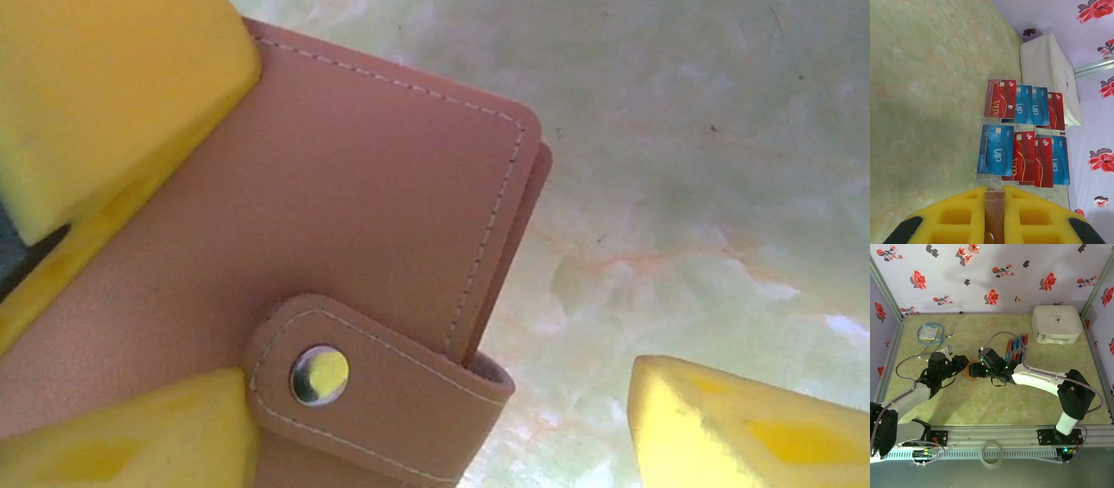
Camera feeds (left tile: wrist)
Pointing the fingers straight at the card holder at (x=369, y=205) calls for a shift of 1.2 cm left and 2.8 cm up.
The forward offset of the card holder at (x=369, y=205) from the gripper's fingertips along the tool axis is 1.1 cm.
